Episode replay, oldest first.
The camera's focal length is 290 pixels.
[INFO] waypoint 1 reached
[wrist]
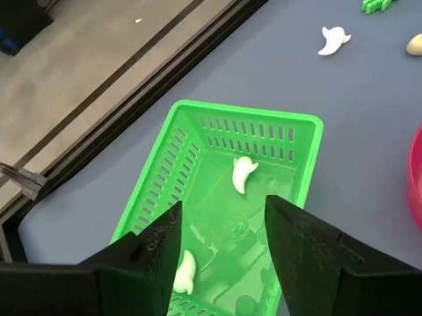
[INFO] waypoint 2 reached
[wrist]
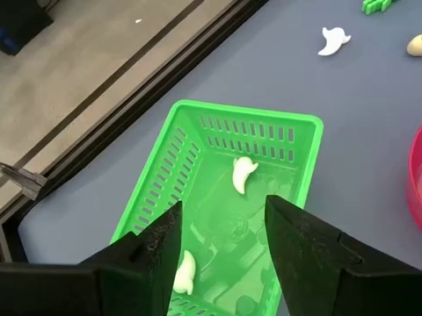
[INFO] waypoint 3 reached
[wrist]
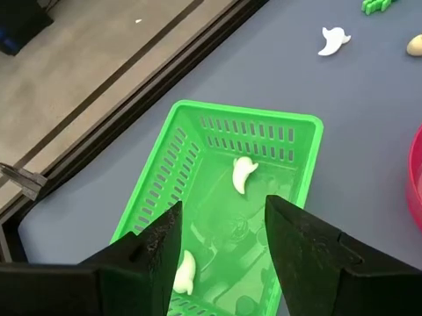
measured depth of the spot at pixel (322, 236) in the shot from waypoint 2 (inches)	2.9
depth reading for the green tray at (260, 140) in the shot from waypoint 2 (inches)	8.8
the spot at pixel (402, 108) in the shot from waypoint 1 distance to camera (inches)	9.3
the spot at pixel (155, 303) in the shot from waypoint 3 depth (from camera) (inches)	2.6
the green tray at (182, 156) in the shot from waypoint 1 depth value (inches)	9.6
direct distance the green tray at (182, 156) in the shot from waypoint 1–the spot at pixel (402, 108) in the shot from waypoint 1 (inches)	7.1
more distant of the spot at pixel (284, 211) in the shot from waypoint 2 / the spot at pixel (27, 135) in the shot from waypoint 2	spot at pixel (27, 135) in the shot from waypoint 2
